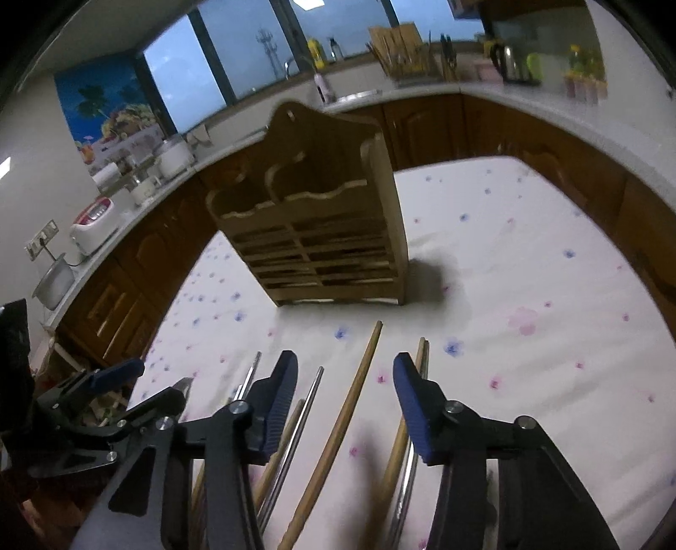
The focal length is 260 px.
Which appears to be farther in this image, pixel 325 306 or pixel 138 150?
pixel 138 150

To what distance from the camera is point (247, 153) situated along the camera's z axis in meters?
1.151

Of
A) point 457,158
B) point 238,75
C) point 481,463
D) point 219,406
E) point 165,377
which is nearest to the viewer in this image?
point 481,463

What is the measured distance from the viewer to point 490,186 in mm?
323

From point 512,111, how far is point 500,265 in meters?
0.586

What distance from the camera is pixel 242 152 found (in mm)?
1148

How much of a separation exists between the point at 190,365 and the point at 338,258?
0.217m

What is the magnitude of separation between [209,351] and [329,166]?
237mm

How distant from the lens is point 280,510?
0.438 feet

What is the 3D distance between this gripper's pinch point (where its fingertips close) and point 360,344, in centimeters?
9.0

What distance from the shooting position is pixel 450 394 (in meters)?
0.163

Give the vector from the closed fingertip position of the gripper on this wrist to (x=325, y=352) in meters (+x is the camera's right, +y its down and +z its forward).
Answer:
(-0.017, 0.019, 0.095)

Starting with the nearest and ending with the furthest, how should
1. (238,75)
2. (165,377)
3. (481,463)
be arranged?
(481,463) → (165,377) → (238,75)

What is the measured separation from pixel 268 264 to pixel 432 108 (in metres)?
1.121

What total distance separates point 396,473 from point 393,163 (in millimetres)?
1249

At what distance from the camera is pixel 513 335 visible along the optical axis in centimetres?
17.3

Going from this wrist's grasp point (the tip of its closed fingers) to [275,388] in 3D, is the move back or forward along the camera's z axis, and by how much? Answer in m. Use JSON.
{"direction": "back", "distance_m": 0.038}

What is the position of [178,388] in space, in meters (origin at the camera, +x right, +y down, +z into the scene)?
(-0.189, 0.114, 0.242)

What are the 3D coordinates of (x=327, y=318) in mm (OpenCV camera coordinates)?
(-15, 28, 250)

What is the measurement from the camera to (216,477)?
0.158 ft

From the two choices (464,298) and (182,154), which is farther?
(182,154)

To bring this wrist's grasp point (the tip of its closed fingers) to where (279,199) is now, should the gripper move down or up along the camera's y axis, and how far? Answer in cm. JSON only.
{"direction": "up", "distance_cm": 10.3}

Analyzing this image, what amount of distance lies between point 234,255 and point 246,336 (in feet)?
0.646

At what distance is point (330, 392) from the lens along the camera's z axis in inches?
7.65

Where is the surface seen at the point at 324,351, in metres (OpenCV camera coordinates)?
(-0.016, 0.054, 0.225)

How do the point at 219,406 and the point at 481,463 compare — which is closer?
the point at 481,463

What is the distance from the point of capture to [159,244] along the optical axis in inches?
40.26
